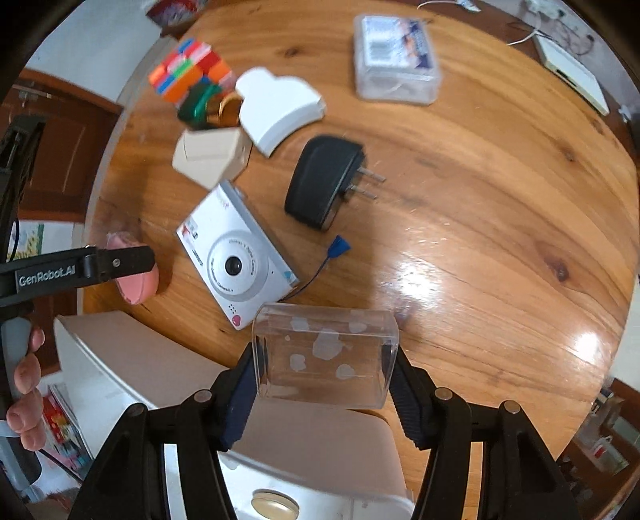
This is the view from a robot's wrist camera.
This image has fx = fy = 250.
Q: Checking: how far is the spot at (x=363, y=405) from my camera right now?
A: 4.0 in.
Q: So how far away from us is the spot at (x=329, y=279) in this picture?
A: 5.3 in.
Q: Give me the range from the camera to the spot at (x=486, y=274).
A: 4.7 in.
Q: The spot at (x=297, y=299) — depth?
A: 5.4 in.
